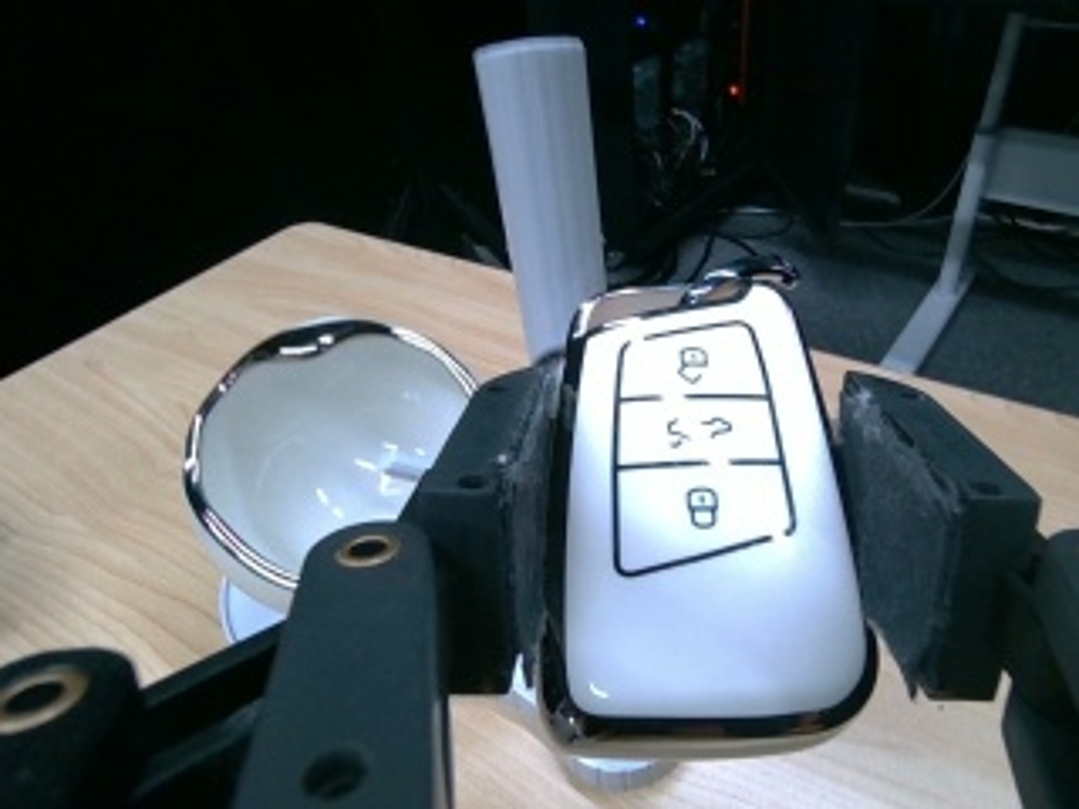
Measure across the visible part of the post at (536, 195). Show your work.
True span ≈ 1.9 cm
Opposite edges: (500, 201), (593, 186)
Apparent span = √((593 - 500)² + (201 - 186)²) = 94 px
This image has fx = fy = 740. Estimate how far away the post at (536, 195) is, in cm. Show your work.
Depth = focal length × true span / apparent span = 740 × 1.9 / 94 = 15.0 cm
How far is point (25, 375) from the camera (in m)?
0.53
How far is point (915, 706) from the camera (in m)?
0.30
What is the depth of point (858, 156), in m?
2.09
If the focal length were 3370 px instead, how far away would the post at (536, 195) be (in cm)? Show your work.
Depth = focal length × true span / apparent span = 3370 × 1.9 / 94 = 68.1 cm
